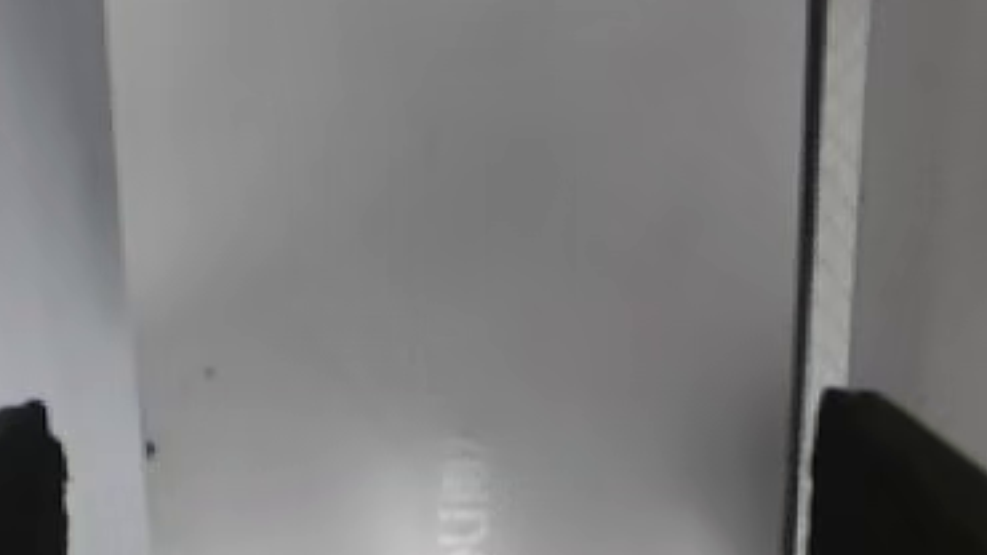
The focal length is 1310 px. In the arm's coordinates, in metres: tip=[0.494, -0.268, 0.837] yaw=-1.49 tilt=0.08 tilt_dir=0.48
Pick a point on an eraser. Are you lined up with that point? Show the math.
Eraser: pixel (462, 313)
Where the gripper would land: (431, 459)
Gap right in the picture: about 0.003 m
Gap up in the picture: about 0.015 m
Picture right, in the arm's axes = (cos(yaw), sin(yaw)) = (cos(-1.49), sin(-1.49)) = (0.081, -0.997)
Picture up, in the arm's axes = (-sin(yaw), cos(yaw)) = (0.997, 0.081)
Move = gap right * picture right + gap up * picture up = 0.003 * (0.081, -0.997) + 0.015 * (0.997, 0.081) = (0.015, -0.002) m
New position = tip + move = (0.494, -0.268) + (0.015, -0.002) = (0.509, -0.270) m
Distance to move = sqrt(0.015^2 + (-0.002)^2) = 0.015 m
Lined up (within 0.02 m)? 0.015 < 0.02, so yes
